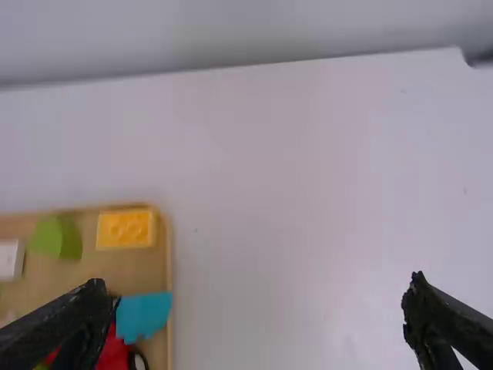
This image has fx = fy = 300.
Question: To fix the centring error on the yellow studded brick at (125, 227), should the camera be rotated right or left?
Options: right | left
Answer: left

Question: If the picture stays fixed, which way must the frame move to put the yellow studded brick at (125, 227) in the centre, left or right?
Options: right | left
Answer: left

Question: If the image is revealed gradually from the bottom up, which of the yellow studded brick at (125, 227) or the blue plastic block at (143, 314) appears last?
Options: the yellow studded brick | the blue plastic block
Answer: the yellow studded brick

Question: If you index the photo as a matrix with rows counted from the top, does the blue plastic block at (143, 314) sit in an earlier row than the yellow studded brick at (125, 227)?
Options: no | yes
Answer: no

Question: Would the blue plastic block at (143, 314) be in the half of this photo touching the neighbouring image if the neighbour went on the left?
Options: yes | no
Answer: yes

